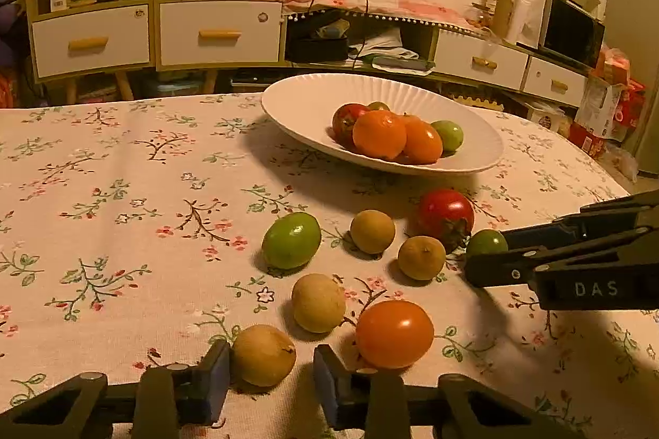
Input: If the orange tomato at (379, 133) were moved to exactly where the yellow fruit at (317, 296) is, would it look smaller in the photo? Return JSON.
Output: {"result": "no"}
Input: To crop the green fruit at (293, 239) out of the photo while keeping the orange tomato at (379, 133), which edge should you trim from: bottom or top? Return JSON.
Output: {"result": "bottom"}
Input: If each object's y is its pixel distance from the top edge of the image, which is farther from zero, the orange tomato at (379, 133) or the yellow fruit at (317, 296)? Return JSON.
Output: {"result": "the yellow fruit"}
